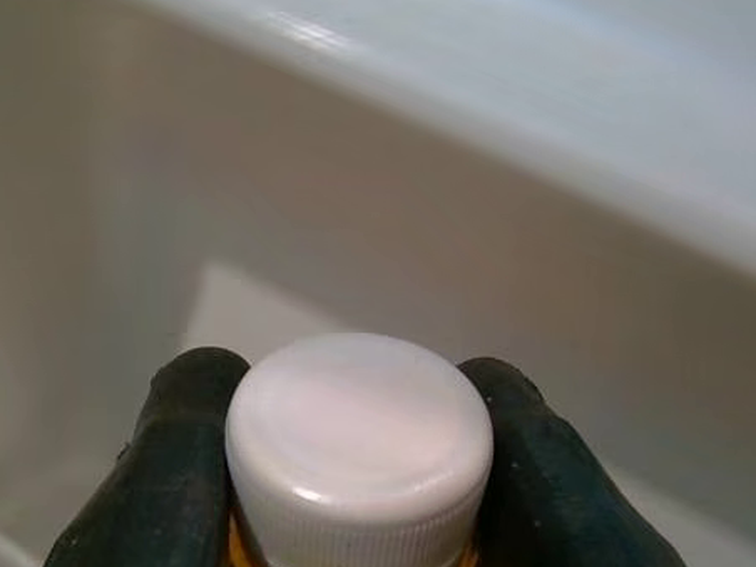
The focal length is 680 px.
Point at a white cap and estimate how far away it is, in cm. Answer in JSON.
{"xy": [358, 435], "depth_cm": 6.9}
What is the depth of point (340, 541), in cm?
6.4
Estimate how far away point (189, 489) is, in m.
0.064
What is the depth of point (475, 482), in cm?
6.7
